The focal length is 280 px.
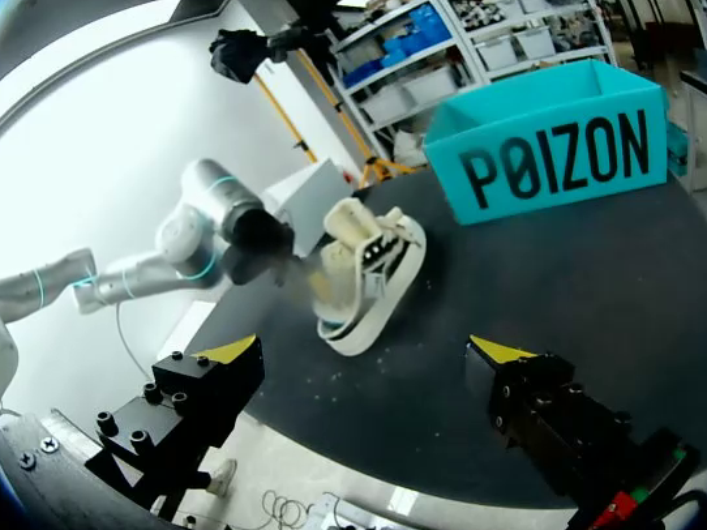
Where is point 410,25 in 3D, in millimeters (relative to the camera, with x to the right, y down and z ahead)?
(448, -1965, 1601)

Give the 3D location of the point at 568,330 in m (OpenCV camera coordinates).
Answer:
(0.219, 0.073, 0.215)

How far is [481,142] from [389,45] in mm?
2102

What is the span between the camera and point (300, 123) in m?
2.296

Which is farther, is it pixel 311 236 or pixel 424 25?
pixel 424 25

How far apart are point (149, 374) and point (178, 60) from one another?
220.0 cm

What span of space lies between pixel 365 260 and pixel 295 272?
0.364 ft

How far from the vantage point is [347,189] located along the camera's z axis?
0.836m

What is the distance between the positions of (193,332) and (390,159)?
2.368 metres

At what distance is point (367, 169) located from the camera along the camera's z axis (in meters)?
2.316

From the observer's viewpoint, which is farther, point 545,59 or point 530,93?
point 545,59

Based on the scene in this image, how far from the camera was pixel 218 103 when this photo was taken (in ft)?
5.401

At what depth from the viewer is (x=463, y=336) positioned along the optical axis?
29.6 centimetres

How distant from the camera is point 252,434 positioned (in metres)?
1.304

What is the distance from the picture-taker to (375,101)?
2.130 metres

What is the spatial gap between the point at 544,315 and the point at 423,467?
0.668ft

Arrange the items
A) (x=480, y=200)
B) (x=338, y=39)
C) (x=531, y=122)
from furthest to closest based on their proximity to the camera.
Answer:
(x=338, y=39) > (x=480, y=200) > (x=531, y=122)

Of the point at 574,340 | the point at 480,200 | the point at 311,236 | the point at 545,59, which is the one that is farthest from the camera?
the point at 545,59

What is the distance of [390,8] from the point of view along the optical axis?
1461mm

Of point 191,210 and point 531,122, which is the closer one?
point 531,122

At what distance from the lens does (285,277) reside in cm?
42.1

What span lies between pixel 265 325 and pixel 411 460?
42.6 cm

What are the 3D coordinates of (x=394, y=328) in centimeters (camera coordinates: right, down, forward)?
(5.5, 8.7, 36.8)
